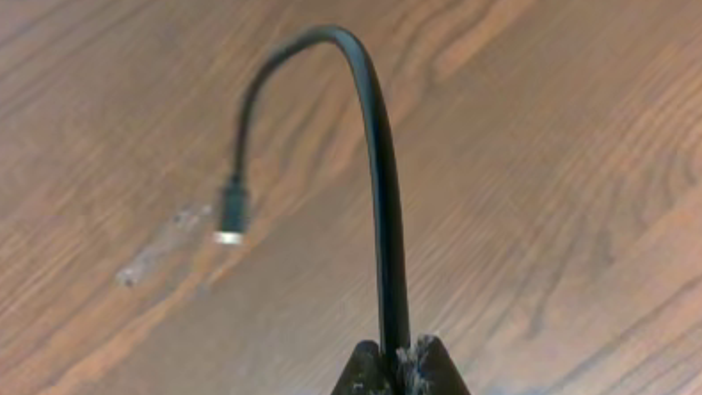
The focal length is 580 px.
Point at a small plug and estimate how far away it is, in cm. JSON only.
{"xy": [233, 212], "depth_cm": 41.3}
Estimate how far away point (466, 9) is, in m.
0.436
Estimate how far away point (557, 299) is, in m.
0.410
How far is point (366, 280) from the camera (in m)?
0.409
